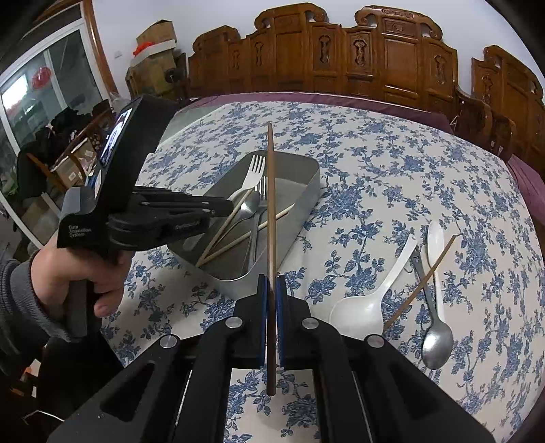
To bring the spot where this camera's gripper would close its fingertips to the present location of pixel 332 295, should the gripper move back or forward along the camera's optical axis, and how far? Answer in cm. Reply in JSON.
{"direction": "forward", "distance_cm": 7.9}

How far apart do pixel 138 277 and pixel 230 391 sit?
20.9 centimetres

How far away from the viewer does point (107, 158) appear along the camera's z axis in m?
0.097

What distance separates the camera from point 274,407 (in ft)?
0.466

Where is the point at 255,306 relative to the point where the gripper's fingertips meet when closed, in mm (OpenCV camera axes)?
(-8, -1, -37)

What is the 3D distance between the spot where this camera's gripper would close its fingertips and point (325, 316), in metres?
0.099

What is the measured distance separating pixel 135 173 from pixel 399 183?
0.360m

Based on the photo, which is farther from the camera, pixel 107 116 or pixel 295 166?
pixel 107 116

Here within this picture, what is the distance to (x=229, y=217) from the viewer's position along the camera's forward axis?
296 mm

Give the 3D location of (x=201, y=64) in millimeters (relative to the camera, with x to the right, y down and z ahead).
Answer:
(-621, -1473, 1355)

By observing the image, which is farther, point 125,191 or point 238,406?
point 238,406

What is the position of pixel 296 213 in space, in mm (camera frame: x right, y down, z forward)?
(29, -19, 240)

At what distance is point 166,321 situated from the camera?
213 millimetres

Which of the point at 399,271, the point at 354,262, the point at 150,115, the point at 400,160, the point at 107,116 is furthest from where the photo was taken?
the point at 107,116

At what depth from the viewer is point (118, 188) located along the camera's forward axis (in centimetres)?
10.4

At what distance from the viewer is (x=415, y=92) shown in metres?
0.764

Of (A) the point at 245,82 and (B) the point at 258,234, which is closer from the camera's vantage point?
(B) the point at 258,234

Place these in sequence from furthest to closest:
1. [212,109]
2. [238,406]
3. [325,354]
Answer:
[212,109], [238,406], [325,354]

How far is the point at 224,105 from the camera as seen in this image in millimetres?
753

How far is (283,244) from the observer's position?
234 millimetres

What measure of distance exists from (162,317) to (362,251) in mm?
257

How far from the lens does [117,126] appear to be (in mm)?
110

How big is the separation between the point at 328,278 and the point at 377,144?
13.07 inches

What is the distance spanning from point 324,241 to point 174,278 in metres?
0.201

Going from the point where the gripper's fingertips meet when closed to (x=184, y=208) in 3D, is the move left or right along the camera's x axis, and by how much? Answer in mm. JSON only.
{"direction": "left", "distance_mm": 72}

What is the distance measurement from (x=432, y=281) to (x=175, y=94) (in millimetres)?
2104

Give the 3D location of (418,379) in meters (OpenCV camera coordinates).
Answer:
(0.048, 0.049, 0.042)
